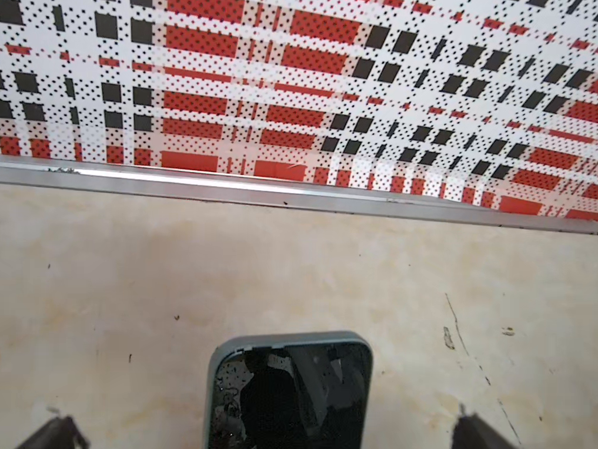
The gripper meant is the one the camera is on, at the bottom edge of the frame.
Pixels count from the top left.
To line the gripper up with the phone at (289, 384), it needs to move 0.011 metres right.
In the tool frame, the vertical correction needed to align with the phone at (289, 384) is 0.038 metres down.
